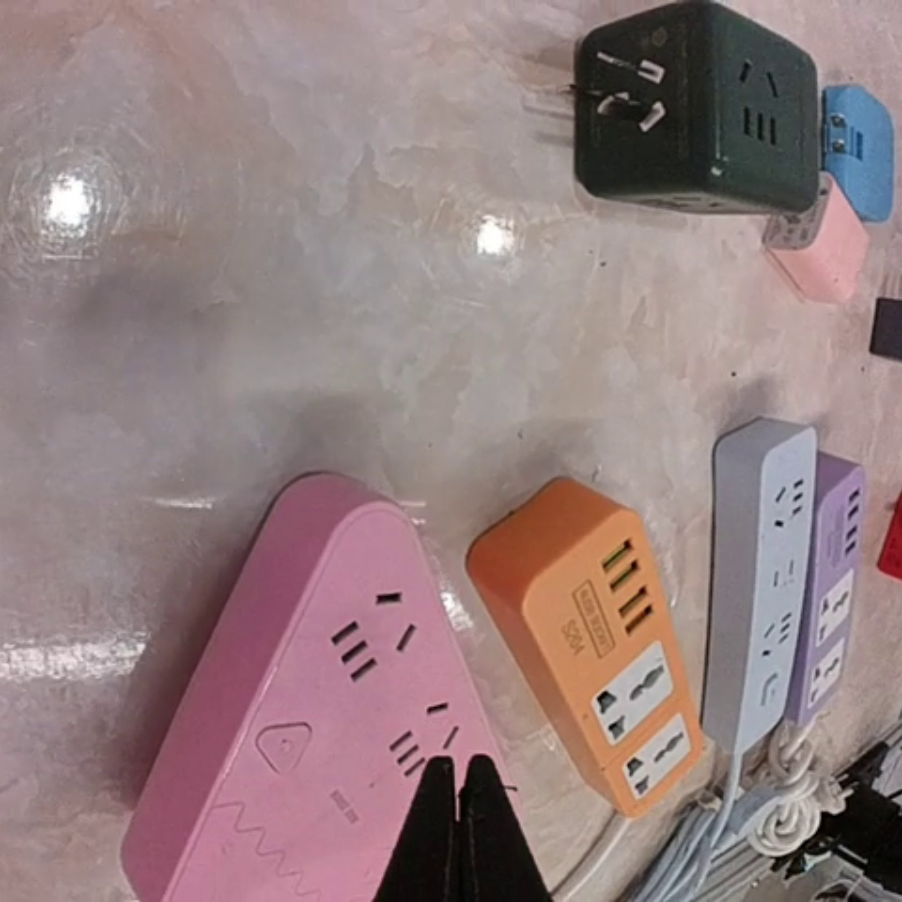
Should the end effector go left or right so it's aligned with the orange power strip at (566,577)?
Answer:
right
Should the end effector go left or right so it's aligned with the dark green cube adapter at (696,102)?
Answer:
right
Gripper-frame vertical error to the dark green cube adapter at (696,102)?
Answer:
0.103 m up
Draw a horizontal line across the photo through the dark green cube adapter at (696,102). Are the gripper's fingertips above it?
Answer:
no
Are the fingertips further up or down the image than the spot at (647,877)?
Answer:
up
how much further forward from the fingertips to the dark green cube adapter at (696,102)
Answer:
0.110 m
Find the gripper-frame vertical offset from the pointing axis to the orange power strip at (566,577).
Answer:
0.030 m down
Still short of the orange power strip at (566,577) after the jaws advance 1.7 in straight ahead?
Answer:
yes
